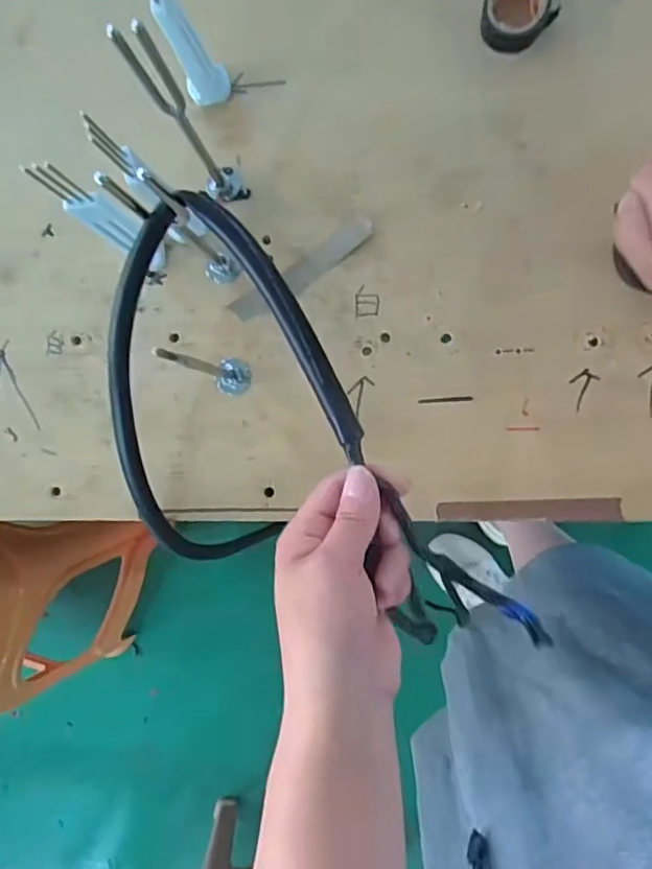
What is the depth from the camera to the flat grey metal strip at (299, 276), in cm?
42.4
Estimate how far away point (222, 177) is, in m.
0.347
